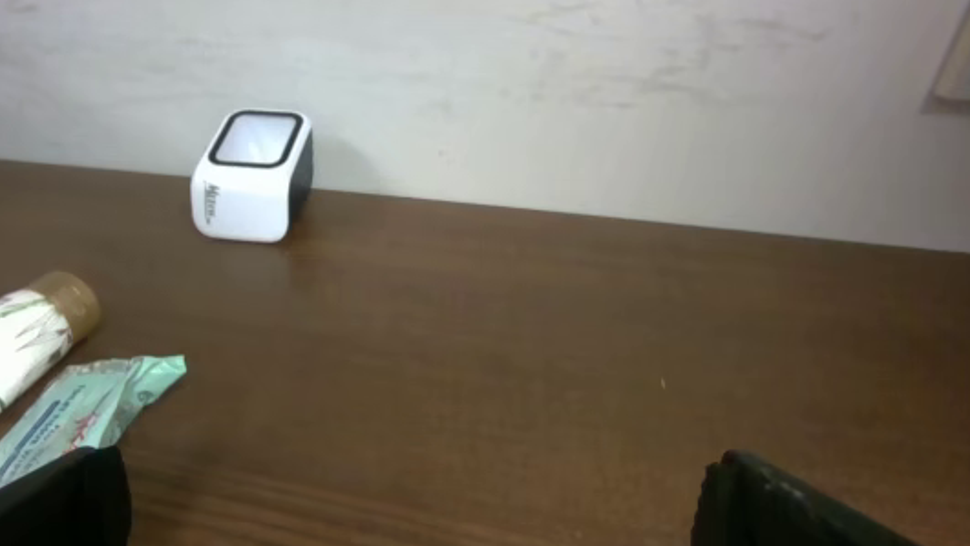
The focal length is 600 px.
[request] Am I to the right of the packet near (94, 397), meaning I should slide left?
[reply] yes
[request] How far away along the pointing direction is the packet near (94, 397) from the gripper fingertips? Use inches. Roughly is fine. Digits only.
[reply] 7
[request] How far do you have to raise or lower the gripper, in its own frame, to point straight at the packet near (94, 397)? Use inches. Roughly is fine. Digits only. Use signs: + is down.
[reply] 5
